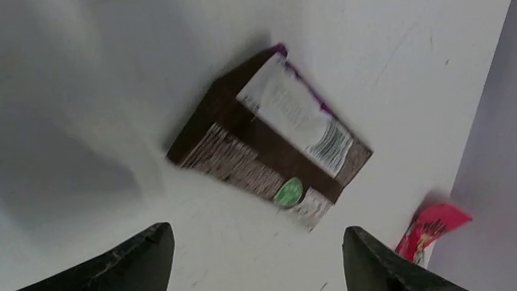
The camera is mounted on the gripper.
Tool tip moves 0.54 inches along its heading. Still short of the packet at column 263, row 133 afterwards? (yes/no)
yes
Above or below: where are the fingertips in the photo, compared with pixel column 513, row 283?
above
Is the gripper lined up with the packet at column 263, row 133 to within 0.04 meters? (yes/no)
yes
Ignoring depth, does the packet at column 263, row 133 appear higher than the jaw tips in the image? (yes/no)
yes
